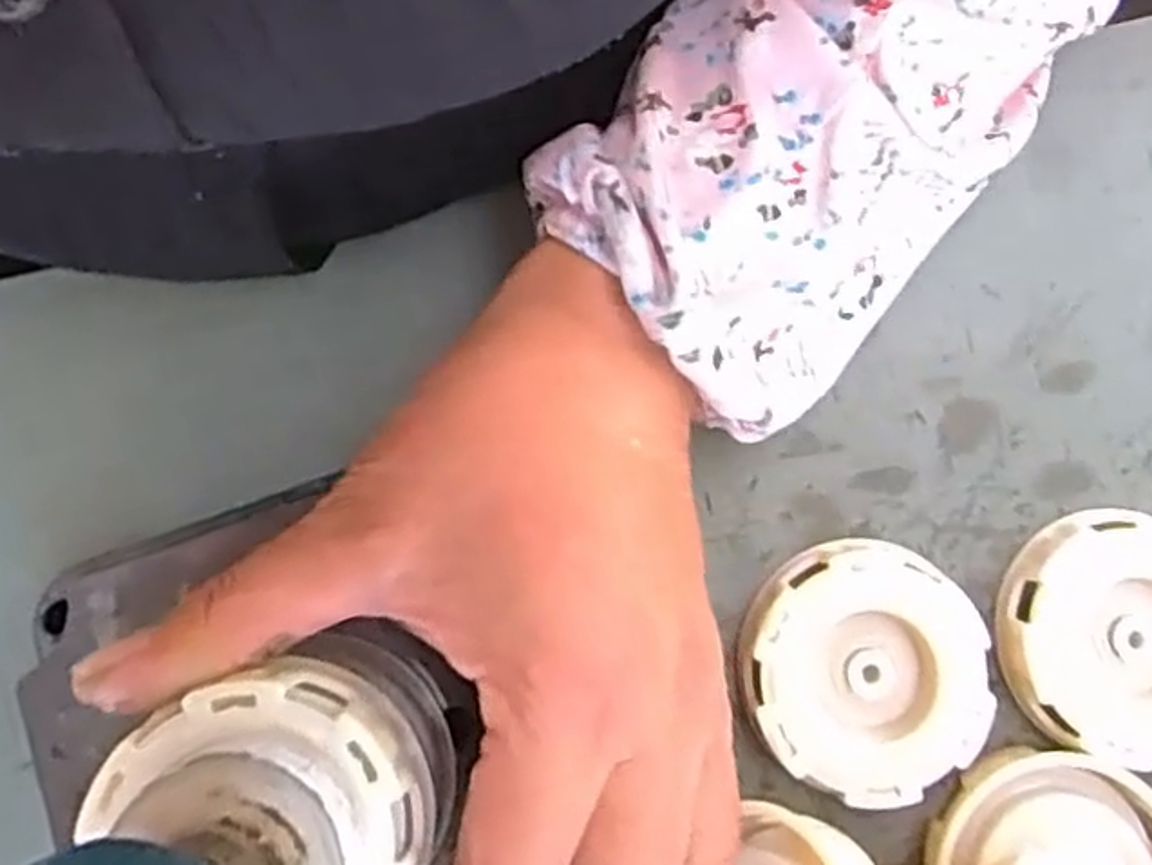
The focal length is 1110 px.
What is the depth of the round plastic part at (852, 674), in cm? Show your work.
Endpoints: (867, 538), (867, 810)
Physical span ≈ 6.9 cm
Span in the image = 810 - 538 = 272 px
Distance = focal length × physical span / span in the image = 1110 × 6.9 / 272 = 28.2 cm
